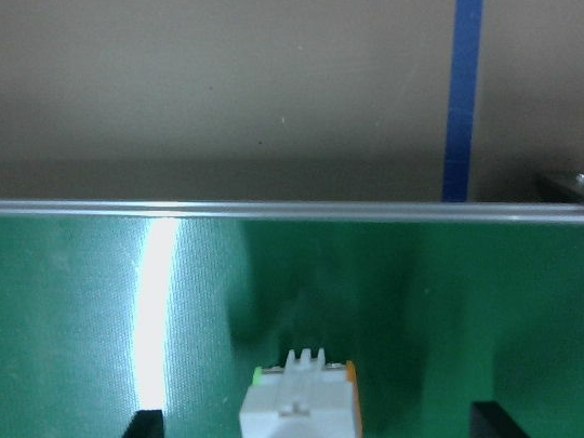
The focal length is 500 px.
From where the camera stands, is point 362,289 or point 373,16 closer? Answer in a sentence.
=> The closer one is point 362,289.
hey which is further back, point 160,355 or point 16,113
Answer in a sentence.
=> Point 16,113 is further away.
Estimate the distance that separates point 373,16 and point 160,355. Report lengths in inches. Tell me briefly.
=> Around 6.0 in.
quick q: point 368,125 under 6.4 in from the cam? Reply YES or NO.
=> NO.
Taking depth into account, what's the distance between point 362,289 and point 337,119 in inches? Tell me briefly.
=> Best guess: 3.4 in.
What's the camera depth reading for point 435,91 in inches? Answer in a sentence.
=> The depth is 8.1 in.
Camera distance of point 337,119 in inches? Answer in a sentence.
=> It's 8.4 in away.
